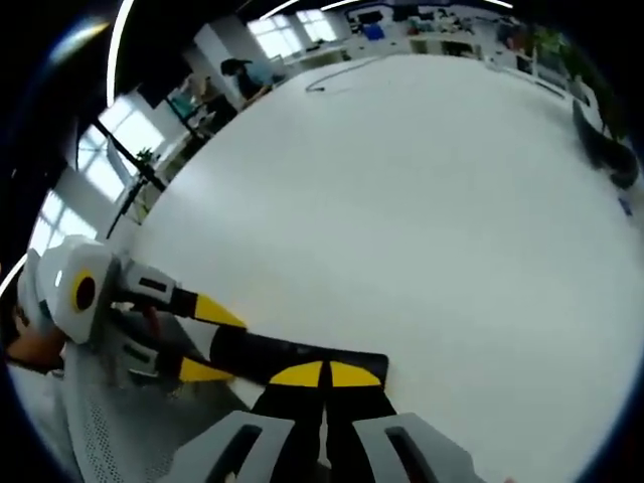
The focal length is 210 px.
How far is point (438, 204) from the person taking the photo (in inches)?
6.67

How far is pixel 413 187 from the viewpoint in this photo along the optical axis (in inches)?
7.46

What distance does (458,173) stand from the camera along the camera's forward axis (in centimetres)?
17.6

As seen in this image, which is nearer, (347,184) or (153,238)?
(347,184)

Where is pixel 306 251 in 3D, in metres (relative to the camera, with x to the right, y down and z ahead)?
(-0.016, -0.009, 0.200)

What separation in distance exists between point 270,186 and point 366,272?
19.5cm

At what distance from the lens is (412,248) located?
0.530ft

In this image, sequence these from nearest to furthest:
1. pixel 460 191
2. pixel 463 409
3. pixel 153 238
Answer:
pixel 463 409, pixel 460 191, pixel 153 238

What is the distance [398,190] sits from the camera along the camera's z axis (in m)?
0.194

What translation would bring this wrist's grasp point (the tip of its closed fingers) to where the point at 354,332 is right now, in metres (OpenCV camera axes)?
(0.011, -0.003, 0.020)

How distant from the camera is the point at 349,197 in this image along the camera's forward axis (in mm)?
213

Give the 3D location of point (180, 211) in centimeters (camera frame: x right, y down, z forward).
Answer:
(-32.7, -11.2, 39.9)

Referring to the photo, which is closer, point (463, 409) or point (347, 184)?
point (463, 409)

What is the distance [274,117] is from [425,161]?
464 millimetres

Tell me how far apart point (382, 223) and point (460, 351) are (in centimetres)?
12.4

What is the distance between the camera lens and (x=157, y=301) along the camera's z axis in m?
0.132

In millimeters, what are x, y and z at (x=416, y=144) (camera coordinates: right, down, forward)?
(115, -145, 219)

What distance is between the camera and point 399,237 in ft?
0.557

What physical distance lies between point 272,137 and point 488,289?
449 millimetres

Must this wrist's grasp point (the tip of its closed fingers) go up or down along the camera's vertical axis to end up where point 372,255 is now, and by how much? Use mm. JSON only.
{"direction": "up", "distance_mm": 60}

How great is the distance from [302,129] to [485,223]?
352mm

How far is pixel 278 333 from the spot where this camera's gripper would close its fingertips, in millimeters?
65

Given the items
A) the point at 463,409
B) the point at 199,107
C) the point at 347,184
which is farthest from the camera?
the point at 199,107

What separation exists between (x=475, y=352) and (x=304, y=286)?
0.146m

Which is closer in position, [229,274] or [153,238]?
[229,274]

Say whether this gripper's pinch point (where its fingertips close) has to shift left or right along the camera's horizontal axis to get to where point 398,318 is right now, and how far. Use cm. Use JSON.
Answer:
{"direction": "right", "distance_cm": 4.2}

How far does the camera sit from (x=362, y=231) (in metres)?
0.187
